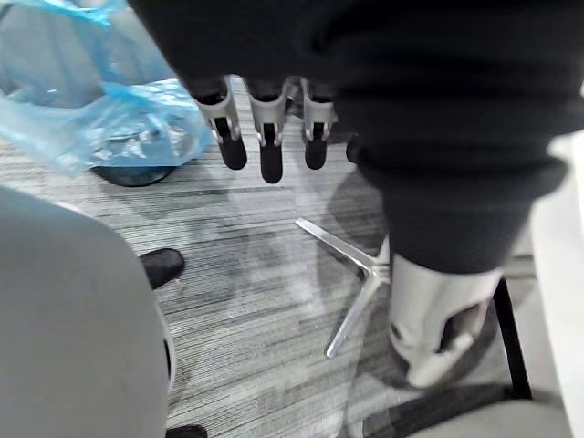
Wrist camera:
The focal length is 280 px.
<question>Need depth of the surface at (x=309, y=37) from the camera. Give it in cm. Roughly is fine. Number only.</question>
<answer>5</answer>
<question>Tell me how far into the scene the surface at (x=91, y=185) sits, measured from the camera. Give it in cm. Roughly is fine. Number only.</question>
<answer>52</answer>
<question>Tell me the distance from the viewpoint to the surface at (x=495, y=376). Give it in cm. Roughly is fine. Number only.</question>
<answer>84</answer>
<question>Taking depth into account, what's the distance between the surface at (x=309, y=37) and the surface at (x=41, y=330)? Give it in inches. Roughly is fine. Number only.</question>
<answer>7</answer>
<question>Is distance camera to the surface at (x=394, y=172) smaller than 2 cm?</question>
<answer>no</answer>
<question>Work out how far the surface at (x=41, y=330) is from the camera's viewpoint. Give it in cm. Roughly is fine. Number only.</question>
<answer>13</answer>
